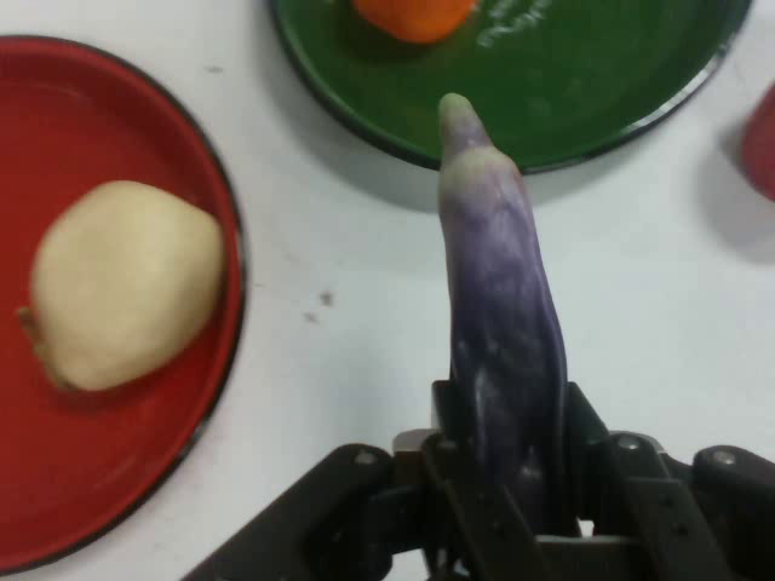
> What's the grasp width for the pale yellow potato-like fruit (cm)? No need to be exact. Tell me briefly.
Roughly 7 centimeters.
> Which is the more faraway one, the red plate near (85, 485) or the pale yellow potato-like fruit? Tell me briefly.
Probably the red plate.
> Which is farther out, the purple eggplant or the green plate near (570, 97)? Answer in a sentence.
The green plate is deeper.
